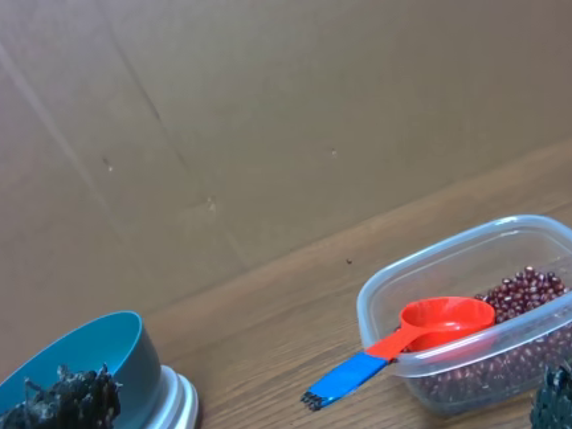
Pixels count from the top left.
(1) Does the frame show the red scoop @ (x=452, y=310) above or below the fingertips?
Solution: Above
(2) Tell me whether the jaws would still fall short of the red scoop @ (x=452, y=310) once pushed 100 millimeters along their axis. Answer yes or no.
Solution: Yes
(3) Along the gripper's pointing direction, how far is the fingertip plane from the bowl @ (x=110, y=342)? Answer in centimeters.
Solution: 27.6
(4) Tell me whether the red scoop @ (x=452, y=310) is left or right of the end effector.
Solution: right
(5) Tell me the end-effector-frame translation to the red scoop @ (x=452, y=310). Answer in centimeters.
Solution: right: 9.0, down: 11.1, forward: 19.5
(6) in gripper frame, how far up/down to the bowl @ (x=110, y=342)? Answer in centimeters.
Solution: down: 20.6
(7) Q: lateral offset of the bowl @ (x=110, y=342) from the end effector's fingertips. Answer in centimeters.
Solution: left: 22.3
